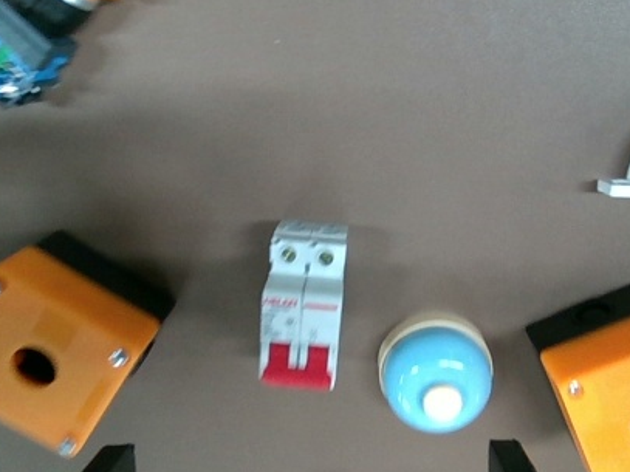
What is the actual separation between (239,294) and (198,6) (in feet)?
0.50

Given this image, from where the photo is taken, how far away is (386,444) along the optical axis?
362mm

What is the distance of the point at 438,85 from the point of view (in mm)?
298

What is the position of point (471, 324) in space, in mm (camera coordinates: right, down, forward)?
(88, 50, 333)

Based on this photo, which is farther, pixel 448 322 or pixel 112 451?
pixel 448 322

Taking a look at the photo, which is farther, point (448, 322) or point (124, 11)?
point (448, 322)

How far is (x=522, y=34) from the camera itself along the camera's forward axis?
0.29 m

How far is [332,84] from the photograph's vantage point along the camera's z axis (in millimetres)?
302

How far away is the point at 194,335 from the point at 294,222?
0.09 meters

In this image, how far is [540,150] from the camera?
30.3 cm

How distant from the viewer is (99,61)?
307 millimetres

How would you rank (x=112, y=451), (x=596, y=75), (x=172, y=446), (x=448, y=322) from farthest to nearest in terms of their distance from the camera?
(x=172, y=446) → (x=448, y=322) → (x=596, y=75) → (x=112, y=451)

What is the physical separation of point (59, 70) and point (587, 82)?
10.41 inches

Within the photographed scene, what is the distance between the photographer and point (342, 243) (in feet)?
0.94

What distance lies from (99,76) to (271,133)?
0.299ft

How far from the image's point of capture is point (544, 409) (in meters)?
0.35

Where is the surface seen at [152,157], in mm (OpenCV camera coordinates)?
(-85, -42, 320)
